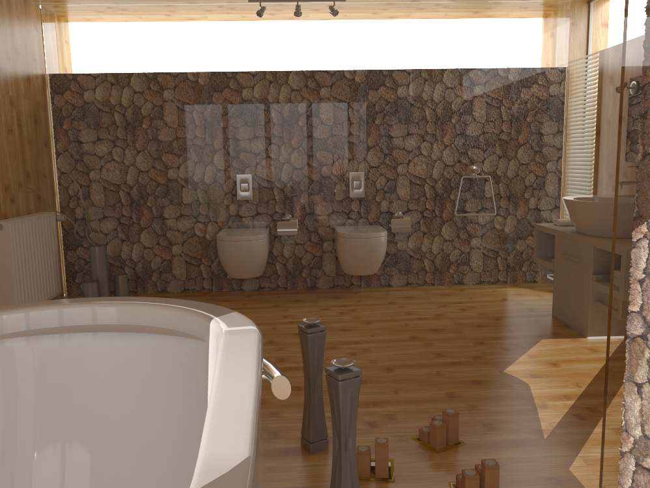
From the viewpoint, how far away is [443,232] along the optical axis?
4.63 metres

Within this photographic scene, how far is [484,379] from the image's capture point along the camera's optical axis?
272 cm

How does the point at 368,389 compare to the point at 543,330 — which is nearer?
the point at 368,389

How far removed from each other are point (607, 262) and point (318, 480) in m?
2.19

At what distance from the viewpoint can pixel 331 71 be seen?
4413 millimetres

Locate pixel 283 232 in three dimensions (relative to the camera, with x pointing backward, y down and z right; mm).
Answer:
(-4418, -90, -317)

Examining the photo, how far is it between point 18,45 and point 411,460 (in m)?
3.71

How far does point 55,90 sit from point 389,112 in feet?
8.33

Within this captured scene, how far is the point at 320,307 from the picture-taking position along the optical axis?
410cm

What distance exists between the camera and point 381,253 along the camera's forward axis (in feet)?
13.8

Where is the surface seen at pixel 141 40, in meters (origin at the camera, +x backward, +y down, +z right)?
(-4.32, -1.52, -1.38)

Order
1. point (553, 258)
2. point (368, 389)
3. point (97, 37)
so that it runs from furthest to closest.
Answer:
point (97, 37), point (553, 258), point (368, 389)

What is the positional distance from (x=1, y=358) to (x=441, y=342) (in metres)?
2.39

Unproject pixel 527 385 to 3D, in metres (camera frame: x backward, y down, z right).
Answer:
(-2.64, 0.65, 0.93)

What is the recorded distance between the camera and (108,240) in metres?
4.52

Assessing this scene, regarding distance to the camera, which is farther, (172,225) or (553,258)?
(172,225)

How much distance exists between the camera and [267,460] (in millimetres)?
2019

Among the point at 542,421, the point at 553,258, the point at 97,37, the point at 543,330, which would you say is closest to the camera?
the point at 542,421

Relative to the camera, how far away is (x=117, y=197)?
4479mm

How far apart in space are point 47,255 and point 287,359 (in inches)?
80.4

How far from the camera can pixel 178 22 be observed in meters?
4.31

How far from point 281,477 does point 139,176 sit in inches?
124

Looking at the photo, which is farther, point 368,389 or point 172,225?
point 172,225
